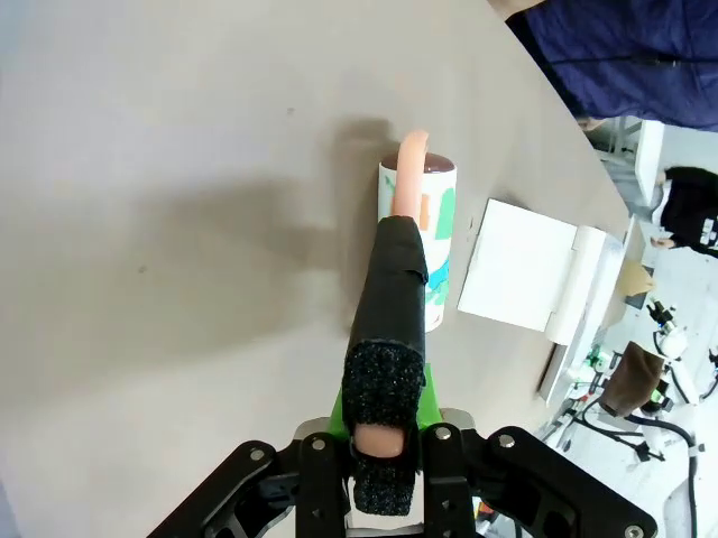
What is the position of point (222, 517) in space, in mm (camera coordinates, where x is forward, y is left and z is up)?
(79, 33, -53)

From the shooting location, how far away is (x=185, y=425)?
0.192 m

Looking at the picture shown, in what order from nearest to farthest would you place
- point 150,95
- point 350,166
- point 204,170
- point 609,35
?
point 150,95, point 204,170, point 350,166, point 609,35

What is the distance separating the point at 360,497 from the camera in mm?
110

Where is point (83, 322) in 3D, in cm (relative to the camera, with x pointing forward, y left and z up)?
(13.8, 11.6, -1.3)

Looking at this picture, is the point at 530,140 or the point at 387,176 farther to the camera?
the point at 530,140

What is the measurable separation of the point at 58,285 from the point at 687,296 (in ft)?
14.330

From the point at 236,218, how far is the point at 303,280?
5.6 centimetres

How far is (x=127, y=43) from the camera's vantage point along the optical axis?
0.112 meters

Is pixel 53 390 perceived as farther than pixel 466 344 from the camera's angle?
No

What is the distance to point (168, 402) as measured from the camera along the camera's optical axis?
0.181m

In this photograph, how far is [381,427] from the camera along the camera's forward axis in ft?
0.335

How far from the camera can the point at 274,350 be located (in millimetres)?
219

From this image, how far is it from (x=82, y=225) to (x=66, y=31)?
2.98 inches

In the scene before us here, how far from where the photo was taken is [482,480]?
0.318 ft

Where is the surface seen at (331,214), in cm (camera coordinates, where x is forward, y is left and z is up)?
(21.6, 1.9, 4.1)

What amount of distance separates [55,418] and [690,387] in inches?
95.95

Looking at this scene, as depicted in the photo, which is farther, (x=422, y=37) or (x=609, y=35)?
(x=609, y=35)

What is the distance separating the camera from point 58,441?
0.140 meters

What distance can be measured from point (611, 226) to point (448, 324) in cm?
65.5

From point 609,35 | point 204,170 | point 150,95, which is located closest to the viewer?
point 150,95

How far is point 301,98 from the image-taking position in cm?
17.6

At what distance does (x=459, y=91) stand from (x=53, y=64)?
0.245 metres
